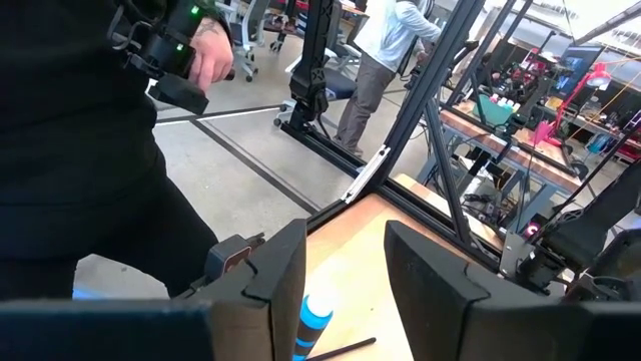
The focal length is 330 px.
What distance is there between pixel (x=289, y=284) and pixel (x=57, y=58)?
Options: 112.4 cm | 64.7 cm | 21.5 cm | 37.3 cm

37.3 cm

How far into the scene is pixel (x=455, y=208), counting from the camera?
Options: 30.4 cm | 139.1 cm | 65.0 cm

65.0 cm

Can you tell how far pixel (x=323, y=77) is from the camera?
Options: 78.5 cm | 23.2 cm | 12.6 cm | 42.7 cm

78.5 cm

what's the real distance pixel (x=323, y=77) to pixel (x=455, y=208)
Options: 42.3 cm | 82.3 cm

42.3 cm

